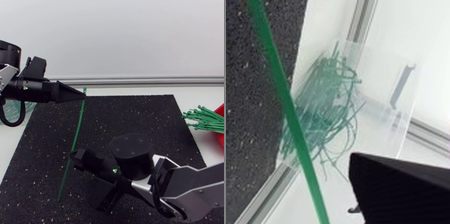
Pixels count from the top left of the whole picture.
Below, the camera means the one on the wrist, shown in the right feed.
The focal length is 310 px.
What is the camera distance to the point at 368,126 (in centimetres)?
42.4

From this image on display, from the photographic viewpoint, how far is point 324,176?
21.56 inches

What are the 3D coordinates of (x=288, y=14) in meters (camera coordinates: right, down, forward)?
(-0.046, -0.092, 0.281)

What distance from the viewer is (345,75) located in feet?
1.668

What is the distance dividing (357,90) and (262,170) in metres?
0.190

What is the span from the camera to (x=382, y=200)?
86mm

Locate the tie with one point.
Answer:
[295,109]

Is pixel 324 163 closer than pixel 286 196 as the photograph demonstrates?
Yes

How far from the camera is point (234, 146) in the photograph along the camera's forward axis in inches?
12.02

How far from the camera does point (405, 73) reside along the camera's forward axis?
0.538m

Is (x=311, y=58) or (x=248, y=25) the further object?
(x=311, y=58)

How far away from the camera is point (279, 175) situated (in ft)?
2.078

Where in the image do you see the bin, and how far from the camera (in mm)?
[355, 93], 476 mm

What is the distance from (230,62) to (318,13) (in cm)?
22.9

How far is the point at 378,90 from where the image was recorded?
488 mm

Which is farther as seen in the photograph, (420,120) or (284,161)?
(420,120)

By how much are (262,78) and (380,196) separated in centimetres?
23.0

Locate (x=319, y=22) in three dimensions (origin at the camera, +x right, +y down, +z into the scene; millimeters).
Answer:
(-25, -131, 444)

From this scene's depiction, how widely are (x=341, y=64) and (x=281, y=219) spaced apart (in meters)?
0.335
